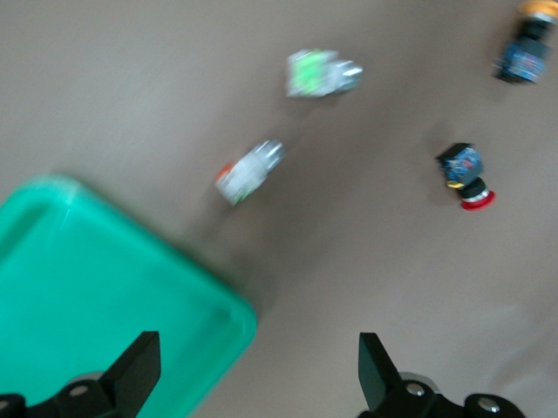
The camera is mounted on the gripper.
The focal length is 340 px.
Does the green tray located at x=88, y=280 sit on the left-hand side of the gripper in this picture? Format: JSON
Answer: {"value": true}
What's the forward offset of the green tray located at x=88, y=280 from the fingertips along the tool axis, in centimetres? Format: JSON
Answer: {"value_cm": 16.5}
